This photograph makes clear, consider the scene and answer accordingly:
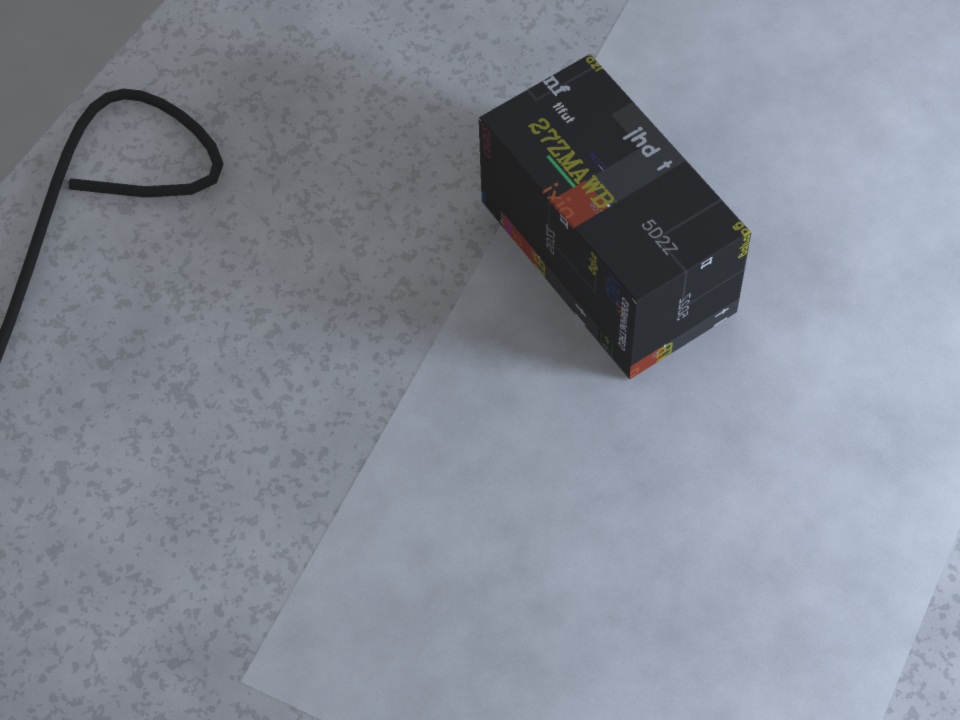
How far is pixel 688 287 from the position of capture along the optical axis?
919 millimetres

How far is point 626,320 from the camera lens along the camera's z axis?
3.021 ft

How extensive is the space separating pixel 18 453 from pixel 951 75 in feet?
1.70

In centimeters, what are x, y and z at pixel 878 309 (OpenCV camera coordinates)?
(19.7, -2.5, 97.8)

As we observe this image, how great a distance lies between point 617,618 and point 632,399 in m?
0.11

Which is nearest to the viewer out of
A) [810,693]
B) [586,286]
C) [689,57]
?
[810,693]

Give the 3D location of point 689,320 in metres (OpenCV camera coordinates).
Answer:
(0.100, -0.019, 0.950)

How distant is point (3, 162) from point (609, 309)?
4.523ft

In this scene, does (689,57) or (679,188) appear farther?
(689,57)

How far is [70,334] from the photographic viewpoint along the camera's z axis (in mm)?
982

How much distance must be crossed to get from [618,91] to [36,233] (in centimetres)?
30.3

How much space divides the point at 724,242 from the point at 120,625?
1.076 ft

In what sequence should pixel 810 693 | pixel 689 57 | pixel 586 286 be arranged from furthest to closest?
pixel 689 57 → pixel 586 286 → pixel 810 693

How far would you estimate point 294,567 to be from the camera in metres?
0.92

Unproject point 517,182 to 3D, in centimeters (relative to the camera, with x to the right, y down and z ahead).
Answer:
(1.8, -8.5, 95.0)

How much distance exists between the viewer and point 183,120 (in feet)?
3.40

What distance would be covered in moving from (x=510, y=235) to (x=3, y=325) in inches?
10.08

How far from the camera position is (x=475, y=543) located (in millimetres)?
922

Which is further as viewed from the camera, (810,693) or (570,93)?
(570,93)

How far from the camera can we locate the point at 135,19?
88.98 inches

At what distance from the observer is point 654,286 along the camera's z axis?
0.90 meters

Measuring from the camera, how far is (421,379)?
0.96 meters
